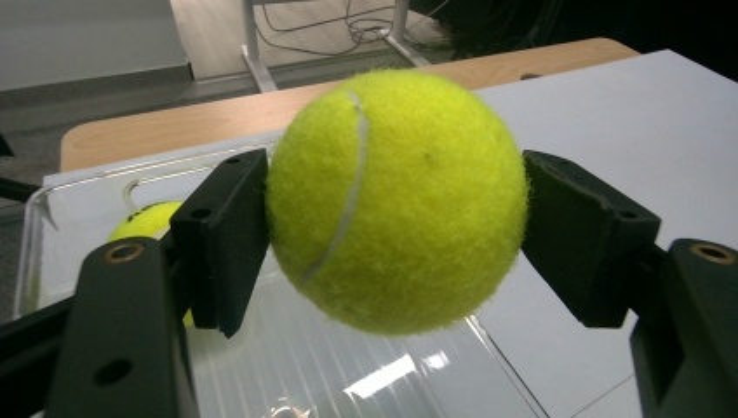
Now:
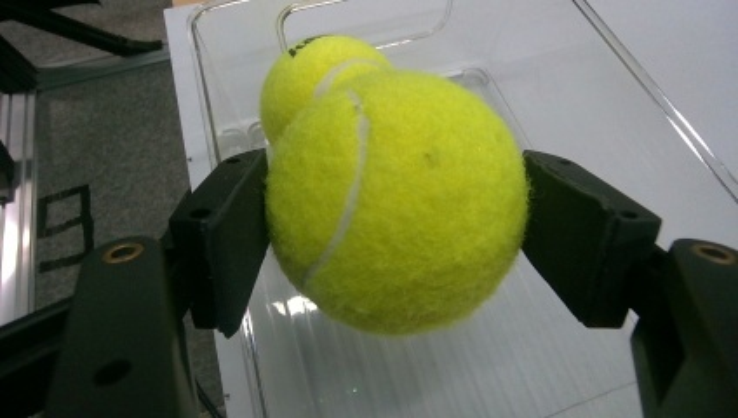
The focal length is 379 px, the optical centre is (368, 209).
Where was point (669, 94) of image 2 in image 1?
hidden
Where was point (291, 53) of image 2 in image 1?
[129, 218]
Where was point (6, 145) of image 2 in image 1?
out of view
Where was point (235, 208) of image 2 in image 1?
on the gripper
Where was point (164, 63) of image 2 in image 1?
hidden
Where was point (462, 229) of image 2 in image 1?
moved
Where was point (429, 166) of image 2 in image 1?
moved
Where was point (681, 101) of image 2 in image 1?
hidden
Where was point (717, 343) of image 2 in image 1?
on the gripper
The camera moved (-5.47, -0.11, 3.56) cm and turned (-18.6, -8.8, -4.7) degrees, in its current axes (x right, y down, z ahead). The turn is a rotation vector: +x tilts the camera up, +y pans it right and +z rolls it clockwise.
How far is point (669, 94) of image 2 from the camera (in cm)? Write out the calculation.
Match in image 1: hidden, so can't triangulate
Depth ≈ 23.1 cm
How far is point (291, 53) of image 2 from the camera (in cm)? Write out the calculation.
Match in image 1: (129, 218)
Lens distortion: small
Without the rotation = (129, 218) rotated by (18.6, 8.8, 4.7) degrees = (199, 78)
Disparity in x = 199 - 291 = -92 px
Pixels from centre = 199 - 368 = -169 px
Depth = (focal length * move right - pixels from centre * move ahead) / disparity = (379 * (-5.47) - (-169) * 3.56) / (-92) = (-2073.13 - (-601.64)) / (-92) = -1471.49 / (-92) = 16.0 cm
